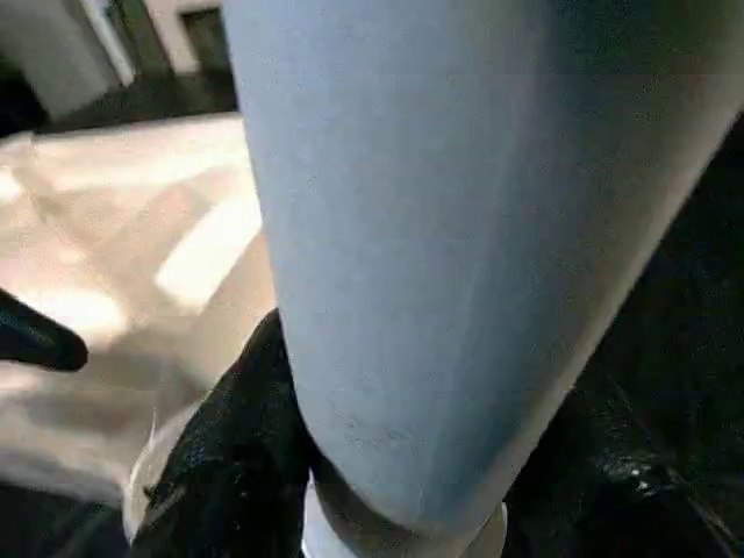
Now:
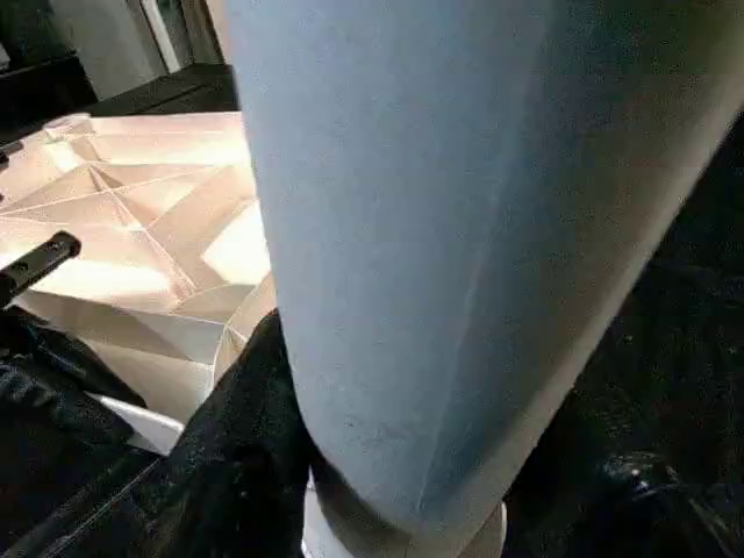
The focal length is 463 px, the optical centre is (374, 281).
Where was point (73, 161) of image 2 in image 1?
[21, 185]
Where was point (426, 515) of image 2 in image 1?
on the gripper
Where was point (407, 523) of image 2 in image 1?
on the gripper
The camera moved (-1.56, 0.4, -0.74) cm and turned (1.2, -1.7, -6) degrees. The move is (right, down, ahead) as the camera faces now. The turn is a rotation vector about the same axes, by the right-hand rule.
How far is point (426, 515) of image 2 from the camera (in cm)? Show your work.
In image 1: it moves with the camera, so can't triangulate
Depth by eye ≈ 8.0 cm
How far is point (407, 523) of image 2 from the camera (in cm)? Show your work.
In image 1: it moves with the camera, so can't triangulate
Depth by eye ≈ 8.2 cm
